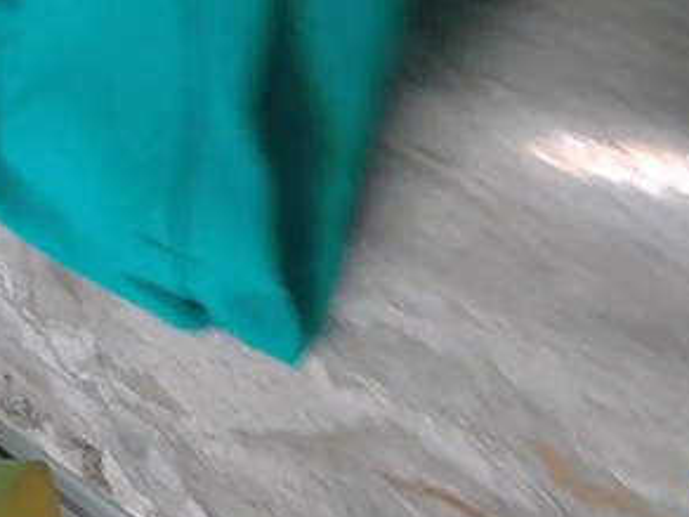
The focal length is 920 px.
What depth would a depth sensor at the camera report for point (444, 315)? Maybe 145 mm.
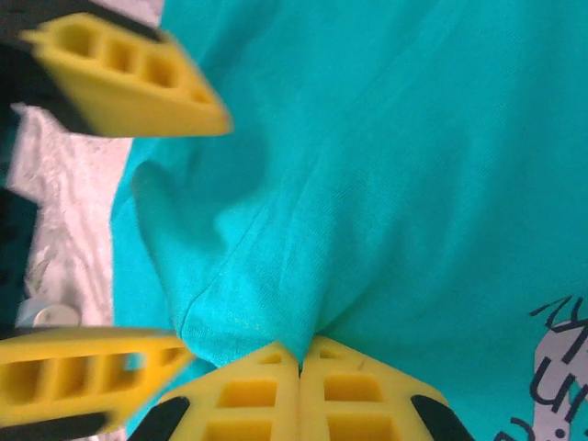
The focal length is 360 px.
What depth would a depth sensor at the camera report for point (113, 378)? Maybe 106 mm.
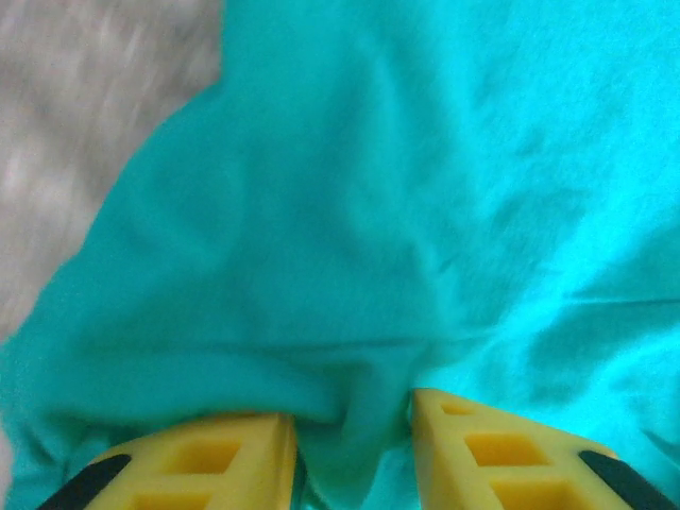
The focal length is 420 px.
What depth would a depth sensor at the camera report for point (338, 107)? Maybe 71 mm.
